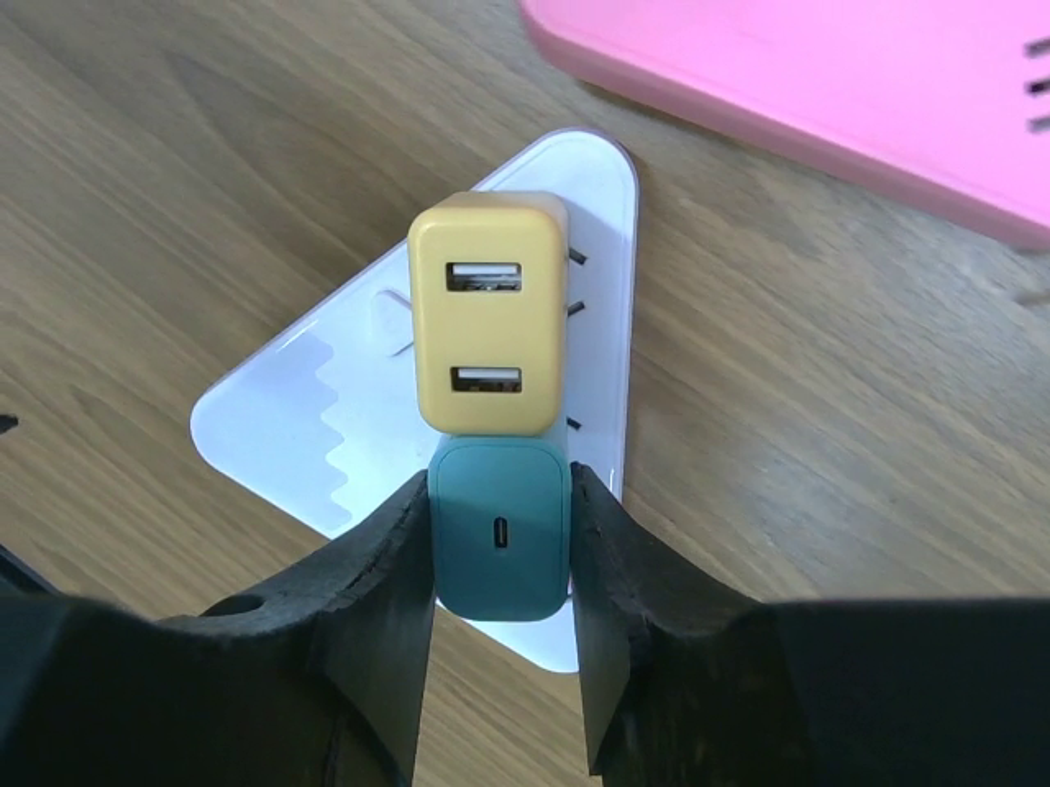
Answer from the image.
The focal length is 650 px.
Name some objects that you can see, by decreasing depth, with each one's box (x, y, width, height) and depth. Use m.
- white triangular plastic board: [190, 130, 448, 542], 0.166 m
- pink plastic object: [520, 0, 530, 251], 0.115 m

